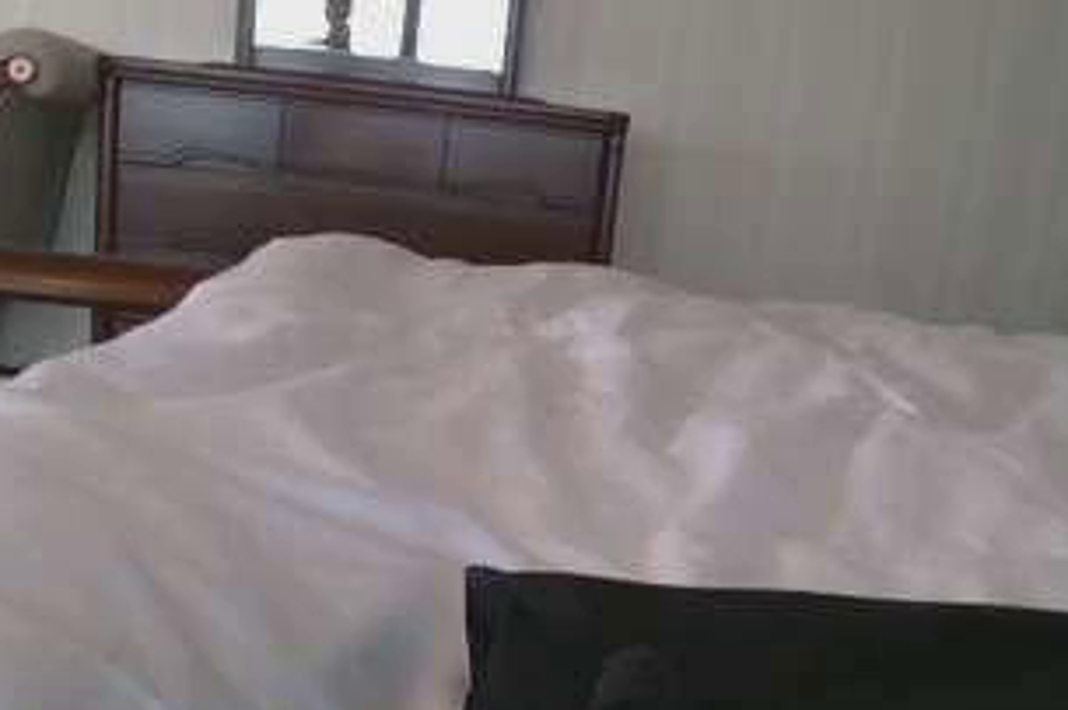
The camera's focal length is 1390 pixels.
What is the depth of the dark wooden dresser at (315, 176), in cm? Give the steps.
Actual size ~ 113.6 cm
Edge pixels: (102, 161), (616, 199)
Size in pixels = sqrt((616 - 102)**2 + (199 - 161)**2) = 515 px
Depth = focal length * actual size / size in pixels = 1390 * 113.6 / 515 = 306.6 cm
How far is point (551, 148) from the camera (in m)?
3.091
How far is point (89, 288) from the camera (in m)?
1.640
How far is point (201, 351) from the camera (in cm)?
67.3
